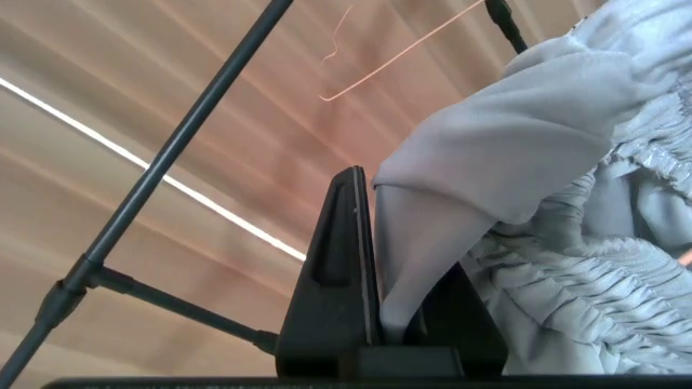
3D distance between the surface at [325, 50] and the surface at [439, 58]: 32.1 centimetres
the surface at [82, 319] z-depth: 69.5 centimetres
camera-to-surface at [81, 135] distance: 60.3 centimetres
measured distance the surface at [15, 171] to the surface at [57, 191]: 6.4 centimetres
